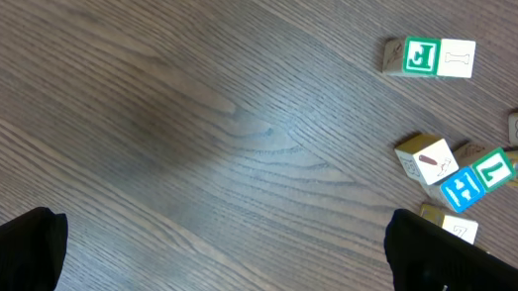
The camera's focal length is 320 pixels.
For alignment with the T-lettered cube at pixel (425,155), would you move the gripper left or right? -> Pretty sure it's right.
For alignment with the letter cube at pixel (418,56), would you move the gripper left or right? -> Pretty sure it's right.
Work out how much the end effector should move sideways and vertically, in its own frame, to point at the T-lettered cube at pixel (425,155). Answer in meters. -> The gripper should go 0.179 meters right and 0.079 meters down.
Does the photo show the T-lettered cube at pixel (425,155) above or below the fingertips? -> In the photo, the T-lettered cube at pixel (425,155) is above the fingertips.
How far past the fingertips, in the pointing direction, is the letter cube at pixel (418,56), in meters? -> The letter cube at pixel (418,56): 0.187 meters.
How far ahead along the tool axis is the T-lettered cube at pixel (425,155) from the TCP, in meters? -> 0.157 meters.
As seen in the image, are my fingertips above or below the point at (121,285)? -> In the image, the fingertips are above the point at (121,285).
